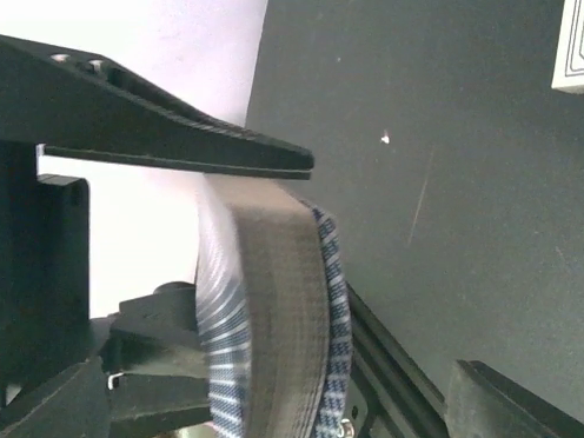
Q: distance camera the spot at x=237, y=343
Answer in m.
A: 0.092 metres
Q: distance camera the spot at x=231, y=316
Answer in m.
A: 0.095 metres
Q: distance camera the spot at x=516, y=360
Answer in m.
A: 0.225 metres
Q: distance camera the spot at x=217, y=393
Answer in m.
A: 0.111 metres
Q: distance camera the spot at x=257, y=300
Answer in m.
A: 0.082 metres
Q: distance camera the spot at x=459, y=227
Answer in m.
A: 0.256 metres
